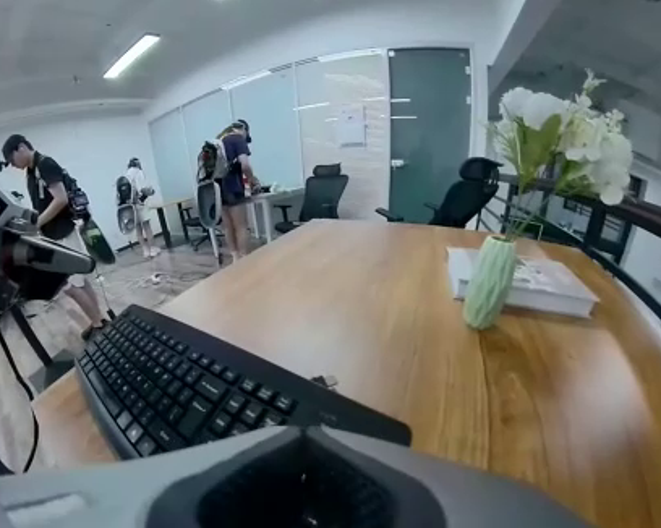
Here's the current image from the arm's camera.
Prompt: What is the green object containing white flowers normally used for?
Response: It is normally used for holding and displaying flowers.

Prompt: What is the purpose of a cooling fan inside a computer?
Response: It moves air through the computer to carry heat away from its components.

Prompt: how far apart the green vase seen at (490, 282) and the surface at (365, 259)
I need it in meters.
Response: 0.31

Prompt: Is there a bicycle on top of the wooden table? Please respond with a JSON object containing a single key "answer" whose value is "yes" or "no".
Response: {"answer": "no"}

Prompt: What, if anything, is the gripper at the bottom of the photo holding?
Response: Nothing visible

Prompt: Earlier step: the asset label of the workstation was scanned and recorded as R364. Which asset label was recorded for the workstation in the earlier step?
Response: R364

